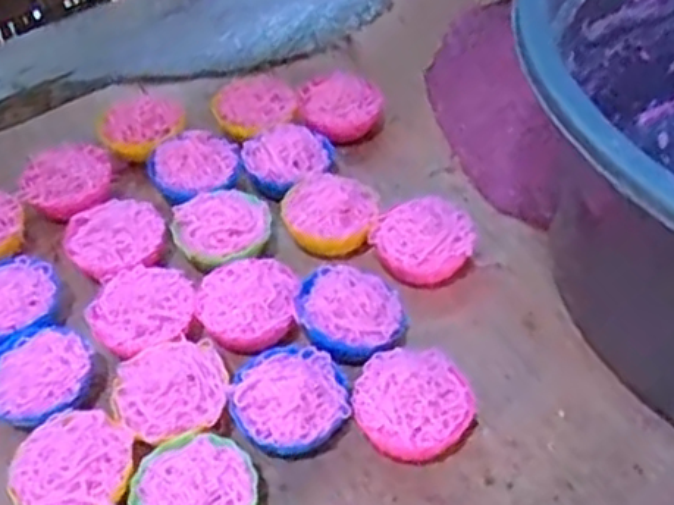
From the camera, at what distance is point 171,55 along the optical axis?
0.732 m

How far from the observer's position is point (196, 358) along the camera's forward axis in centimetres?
46.9

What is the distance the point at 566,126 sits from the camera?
0.387 metres

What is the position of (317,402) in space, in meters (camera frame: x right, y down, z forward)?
(-0.010, 0.078, 0.453)

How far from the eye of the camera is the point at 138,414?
0.452 meters

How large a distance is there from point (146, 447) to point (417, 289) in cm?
19.5

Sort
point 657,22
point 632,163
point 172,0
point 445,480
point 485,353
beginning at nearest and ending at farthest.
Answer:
point 632,163 < point 445,480 < point 485,353 < point 657,22 < point 172,0

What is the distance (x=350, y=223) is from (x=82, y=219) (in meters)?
0.170

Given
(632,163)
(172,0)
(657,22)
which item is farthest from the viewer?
(172,0)

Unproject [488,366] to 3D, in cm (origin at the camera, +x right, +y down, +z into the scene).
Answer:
(8.6, 6.5, 50.2)

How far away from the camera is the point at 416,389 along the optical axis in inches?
17.74

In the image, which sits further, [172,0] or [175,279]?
[172,0]

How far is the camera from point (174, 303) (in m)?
0.500

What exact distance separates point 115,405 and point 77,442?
29 mm

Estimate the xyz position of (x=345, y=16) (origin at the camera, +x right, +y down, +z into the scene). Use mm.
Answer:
(7, -199, 739)

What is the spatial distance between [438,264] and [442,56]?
9.21 inches

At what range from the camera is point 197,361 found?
468mm

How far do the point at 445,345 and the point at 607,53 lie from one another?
22.9cm

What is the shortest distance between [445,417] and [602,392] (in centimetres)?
10.4

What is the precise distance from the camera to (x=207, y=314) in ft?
1.625

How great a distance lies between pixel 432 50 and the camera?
70.1cm

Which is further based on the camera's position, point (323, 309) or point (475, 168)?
point (475, 168)

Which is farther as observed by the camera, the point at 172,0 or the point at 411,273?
the point at 172,0
